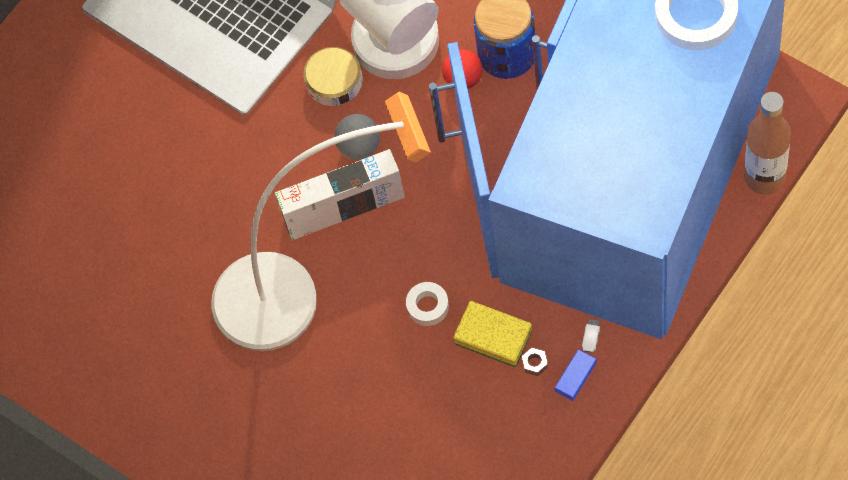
Tell me if the spot at pixel (657,410) is farther away than the block near (575,375). Yes or no?

Yes

Give me the depth of the box near (340,194). (Unit: centimeters) Leave out the unit.

352

Depth to the nut near (531,355), please. (Unit: centimeters) Leave out the unit.

348

Can you tell how far the spot at pixel (386,57) is from the camera (centimeters)? Leave out the unit.

366

What's the z-distance of the spot at pixel (254,76) from the camera (centimeters)? Leave out the unit.

369

Estimate the real-world distance between the block near (575,375) and the nut near (531,355). (Unit: centimeters) Leave out the unit.

7

please estimate depth for the spot at pixel (664,29)
(Unit: centimeters) Leave out the unit.

334

